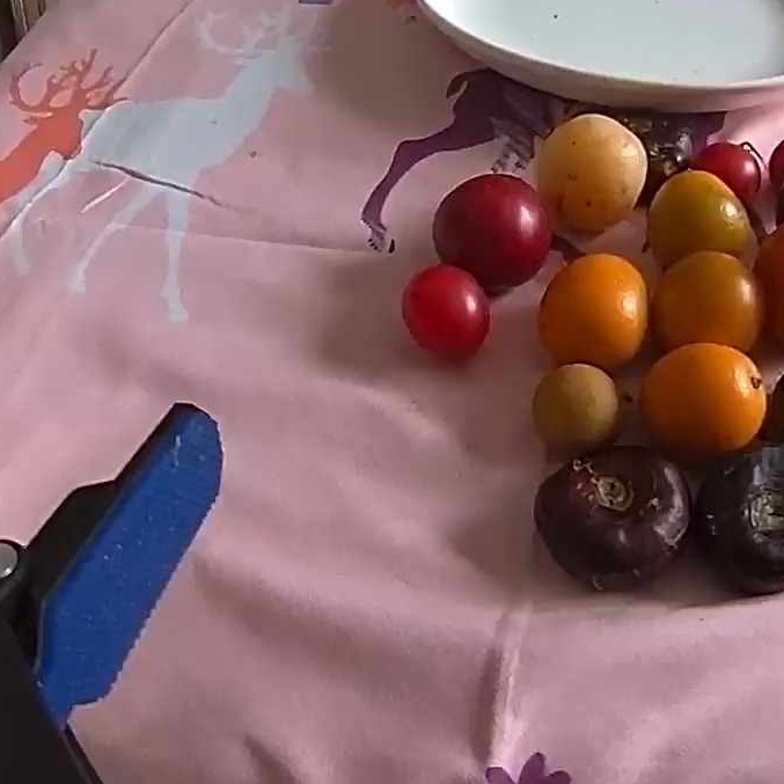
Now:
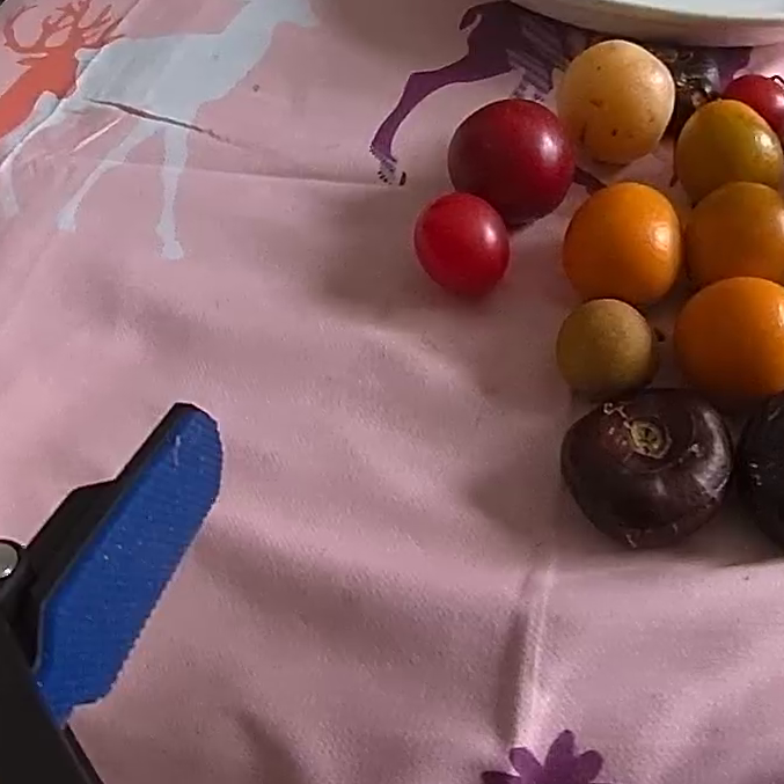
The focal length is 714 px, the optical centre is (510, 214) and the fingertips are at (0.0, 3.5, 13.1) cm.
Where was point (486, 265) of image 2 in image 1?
[468, 333]
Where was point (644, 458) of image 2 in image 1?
[609, 510]
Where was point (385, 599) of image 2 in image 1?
[376, 634]
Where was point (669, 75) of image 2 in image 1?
[642, 147]
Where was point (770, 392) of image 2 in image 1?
[727, 449]
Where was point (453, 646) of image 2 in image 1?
[437, 676]
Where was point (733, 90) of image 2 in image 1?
[704, 159]
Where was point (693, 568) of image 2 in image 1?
[654, 609]
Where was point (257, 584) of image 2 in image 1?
[259, 619]
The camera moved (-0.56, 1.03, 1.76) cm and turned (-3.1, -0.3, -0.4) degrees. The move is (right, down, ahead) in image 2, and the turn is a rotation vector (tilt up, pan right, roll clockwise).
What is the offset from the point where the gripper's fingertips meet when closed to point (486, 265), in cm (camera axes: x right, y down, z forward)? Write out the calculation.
Same point in image 1: (468, 333)
Lens distortion: small
Without the rotation = (468, 333) rotated by (3.1, 0.3, 0.4) degrees = (471, 293)
Parallax in y = 293 - 265 = 28 px
Pixels from centre = 293 - 214 = 79 px
Depth = (focal length * move down - pixels from centre * move ahead) / parallax = (714 * 1.03 - 79 * 1.76) / 28 = (735.42 - 139.04) / 28 = 596.38 / 28 = 21.3 cm
Right of the camera = (x - centre x) * depth / focal length = (486 - 510) * 21.3 / 714 = -0.7 cm
Down from the camera = (y - centre y) * depth / focal length = (265 - 214) * 21.3 / 714 = 1.5 cm
Offset = (right, down, depth) - fingertips = (-0.7, 1.5, 21.3) - (0.0, 3.5, 13.1) = (-0.7, -2.0, 8.2) cm
Would closing now pinch that exact spot? no
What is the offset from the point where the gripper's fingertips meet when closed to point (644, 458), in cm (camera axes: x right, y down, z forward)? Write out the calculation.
Same point in image 1: (609, 510)
Lens distortion: significant, but it mostly cancels in the depth
Without the rotation = (609, 510) rotated by (3.1, 0.3, 0.4) degrees = (609, 467)
Parallax in x = 609 - 644 = -35 px
Pixels from centre = 609 - 510 = 99 px
Depth = (focal length * move right - pixels from centre * move ahead) / parallax = (714 * (-0.56) - 99 * 1.76) / (-35) = (-399.84 - 174.24) / (-35) = -574.08 / (-35) = 16.4 cm
Right of the camera ≈ 3.2 cm
Down from the camera ≈ 5.9 cm
Offset = (right, down, depth) - fingertips = (3.2, 5.9, 16.4) - (0.0, 3.5, 13.1) = (3.2, 2.4, 3.3) cm
Would closing now pinch that exact spot? no
